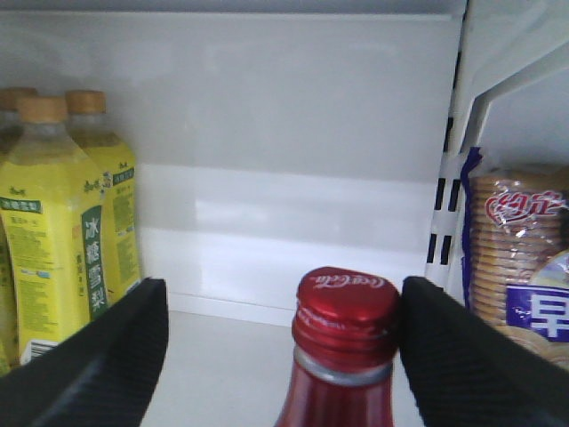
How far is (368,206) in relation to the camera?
14.99 inches

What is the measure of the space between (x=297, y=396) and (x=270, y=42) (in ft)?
0.98

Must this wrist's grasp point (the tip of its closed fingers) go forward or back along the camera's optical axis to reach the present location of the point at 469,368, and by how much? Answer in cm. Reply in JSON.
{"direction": "back", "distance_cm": 3.8}

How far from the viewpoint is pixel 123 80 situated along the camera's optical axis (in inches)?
15.52

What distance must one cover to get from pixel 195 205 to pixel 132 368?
32.7 centimetres

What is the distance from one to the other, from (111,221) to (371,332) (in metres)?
0.32

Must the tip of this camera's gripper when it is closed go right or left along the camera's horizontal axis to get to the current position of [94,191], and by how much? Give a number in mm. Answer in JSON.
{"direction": "left", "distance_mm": 142}

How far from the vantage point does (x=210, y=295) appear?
441mm

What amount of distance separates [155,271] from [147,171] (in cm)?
10.4

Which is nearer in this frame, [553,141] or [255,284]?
[553,141]

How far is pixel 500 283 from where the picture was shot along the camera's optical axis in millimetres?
289

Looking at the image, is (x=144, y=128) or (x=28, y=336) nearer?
(x=28, y=336)

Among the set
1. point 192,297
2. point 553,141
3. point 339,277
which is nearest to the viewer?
point 339,277

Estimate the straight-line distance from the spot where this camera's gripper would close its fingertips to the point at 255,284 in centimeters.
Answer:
31.4

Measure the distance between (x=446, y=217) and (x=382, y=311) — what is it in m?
0.29

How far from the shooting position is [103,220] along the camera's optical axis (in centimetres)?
36.1

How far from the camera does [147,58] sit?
384 mm

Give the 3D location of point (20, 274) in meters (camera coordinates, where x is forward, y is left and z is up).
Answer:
(0.317, 0.189, -0.054)

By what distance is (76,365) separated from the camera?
75mm

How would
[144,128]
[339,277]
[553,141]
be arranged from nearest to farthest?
[339,277], [553,141], [144,128]

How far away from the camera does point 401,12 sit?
33.0 centimetres

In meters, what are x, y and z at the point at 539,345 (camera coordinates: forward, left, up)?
(0.279, -0.161, -0.093)

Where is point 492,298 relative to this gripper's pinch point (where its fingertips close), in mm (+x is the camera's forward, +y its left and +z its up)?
(173, -138, -36)

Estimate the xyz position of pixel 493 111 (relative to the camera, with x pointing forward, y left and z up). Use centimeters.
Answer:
(31.8, -15.1, 6.3)

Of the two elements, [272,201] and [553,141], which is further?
[272,201]

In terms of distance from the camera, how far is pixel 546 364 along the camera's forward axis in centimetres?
7.7

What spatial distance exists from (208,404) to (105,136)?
0.24 meters
